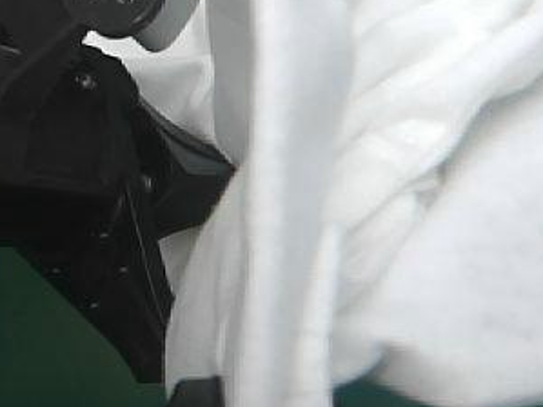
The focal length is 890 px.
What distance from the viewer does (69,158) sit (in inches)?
9.23

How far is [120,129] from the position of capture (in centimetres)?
24.3

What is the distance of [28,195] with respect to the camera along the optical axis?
9.05 inches

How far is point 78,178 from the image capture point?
23.5 centimetres

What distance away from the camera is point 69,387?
0.392 meters

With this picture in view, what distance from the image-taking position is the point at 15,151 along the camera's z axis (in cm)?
22.5

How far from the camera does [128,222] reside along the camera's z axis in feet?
0.788

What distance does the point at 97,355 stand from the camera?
388mm

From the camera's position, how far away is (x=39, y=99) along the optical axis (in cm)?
22.4
